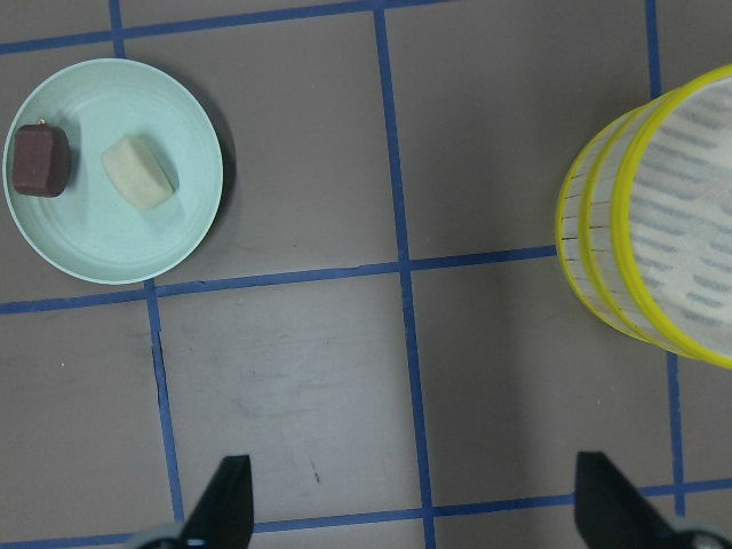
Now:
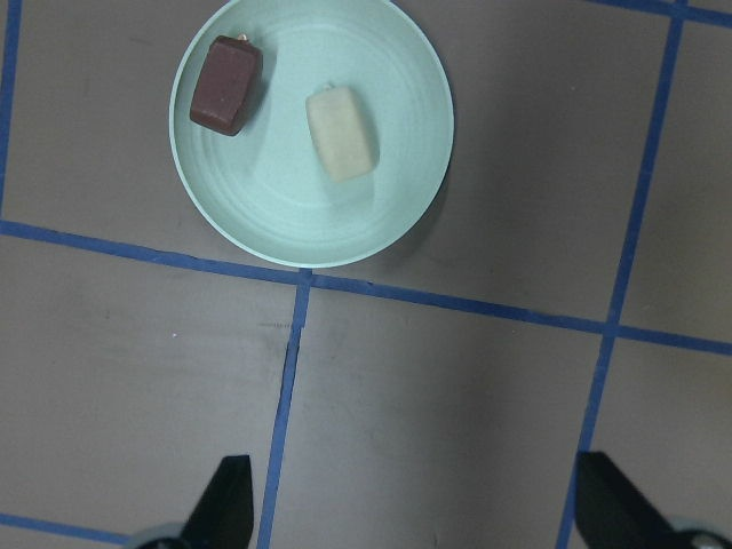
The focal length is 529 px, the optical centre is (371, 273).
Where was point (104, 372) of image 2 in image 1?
[18, 408]
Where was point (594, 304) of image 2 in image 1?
[384, 249]
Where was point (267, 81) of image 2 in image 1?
[77, 148]
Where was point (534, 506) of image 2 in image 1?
[389, 428]
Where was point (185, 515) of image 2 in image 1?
[111, 509]
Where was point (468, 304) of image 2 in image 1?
[284, 277]
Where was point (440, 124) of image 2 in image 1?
[212, 142]
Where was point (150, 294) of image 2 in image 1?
[36, 337]
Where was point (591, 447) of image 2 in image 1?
[420, 366]
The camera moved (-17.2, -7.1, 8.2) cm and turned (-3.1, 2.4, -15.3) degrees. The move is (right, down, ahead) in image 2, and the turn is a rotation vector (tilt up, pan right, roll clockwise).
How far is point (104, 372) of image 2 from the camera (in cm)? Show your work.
Match in image 1: (18, 408)
Lens distortion: small
Corrected for the turn = (18, 408) rotated by (3.1, -2.4, 15.3) degrees = (-32, 279)
Disparity in x = -32 - 104 = -136 px
Pixels from centre = -32 - 371 = -403 px
Depth = (focal length × move right - pixels from centre × move ahead) / disparity = (529 × (-17.2) - (-403) × 8.2) / (-136) = (-9098.8 - (-3304.6)) / (-136) = -5794.2 / (-136) = 42.6 cm
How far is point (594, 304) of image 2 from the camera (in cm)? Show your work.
Match in image 1: (384, 249)
Lens distortion: small
Corrected for the turn = (384, 249) rotated by (3.1, -2.4, 15.3) degrees = (372, 222)
Disparity in x = 372 - 594 = -222 px
Pixels from centre = 372 - 371 = 1 px
Depth = (focal length × move right - pixels from centre × move ahead) / disparity = (529 × (-17.2) - 1 × 8.2) / (-222) = (-9098.8 - 8.2) / (-222) = -9107 / (-222) = 41.0 cm
